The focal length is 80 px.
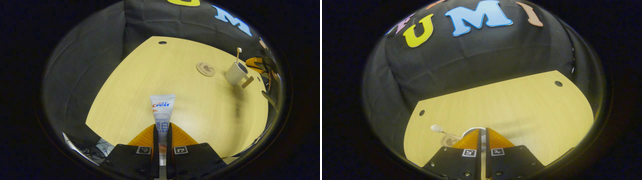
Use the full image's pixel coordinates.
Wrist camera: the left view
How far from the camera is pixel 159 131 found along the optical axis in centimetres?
10.9

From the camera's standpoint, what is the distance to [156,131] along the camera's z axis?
0.106m

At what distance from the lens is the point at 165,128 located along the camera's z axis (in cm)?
11.0

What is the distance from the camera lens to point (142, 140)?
0.268 feet

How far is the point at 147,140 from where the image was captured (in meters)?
0.081

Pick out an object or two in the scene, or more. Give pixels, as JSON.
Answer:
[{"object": "coaster", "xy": [205, 69]}, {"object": "toothbrush", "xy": [238, 50]}, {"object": "toothpaste", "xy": [162, 108]}, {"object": "counter", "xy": [140, 82]}, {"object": "white cup", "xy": [233, 74]}]

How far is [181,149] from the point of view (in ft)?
0.189
